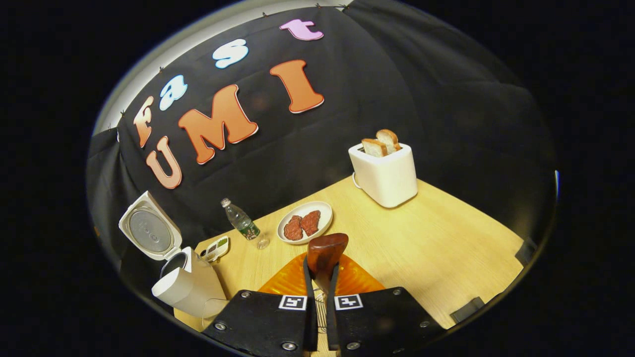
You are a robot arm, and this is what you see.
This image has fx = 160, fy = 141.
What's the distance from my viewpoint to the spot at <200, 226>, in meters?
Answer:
0.754
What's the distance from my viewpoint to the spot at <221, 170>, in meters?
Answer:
0.651
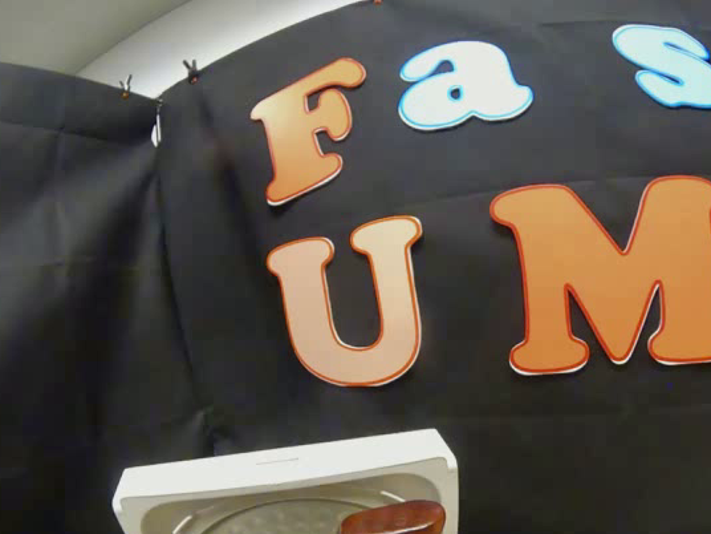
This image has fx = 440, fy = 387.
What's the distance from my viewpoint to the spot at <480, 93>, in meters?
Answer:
0.663
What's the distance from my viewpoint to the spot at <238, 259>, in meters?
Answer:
0.861
